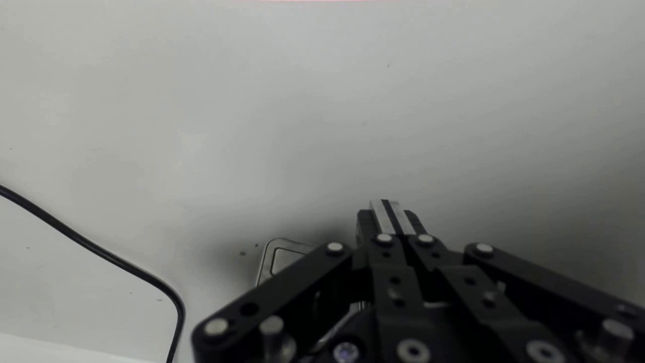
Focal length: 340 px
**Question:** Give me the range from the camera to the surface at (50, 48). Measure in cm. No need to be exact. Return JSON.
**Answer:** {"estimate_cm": 21}

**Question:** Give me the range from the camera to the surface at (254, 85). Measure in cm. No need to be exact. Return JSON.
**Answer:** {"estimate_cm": 22}

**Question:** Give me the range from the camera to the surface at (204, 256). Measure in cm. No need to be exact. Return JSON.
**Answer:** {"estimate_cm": 32}

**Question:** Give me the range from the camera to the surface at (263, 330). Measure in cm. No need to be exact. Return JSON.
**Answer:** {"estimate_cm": 9}

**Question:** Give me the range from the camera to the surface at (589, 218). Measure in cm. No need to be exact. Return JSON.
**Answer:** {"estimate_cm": 27}

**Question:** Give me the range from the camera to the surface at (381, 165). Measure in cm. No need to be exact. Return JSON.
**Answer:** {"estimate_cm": 25}

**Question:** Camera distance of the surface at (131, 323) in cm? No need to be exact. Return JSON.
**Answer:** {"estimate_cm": 40}

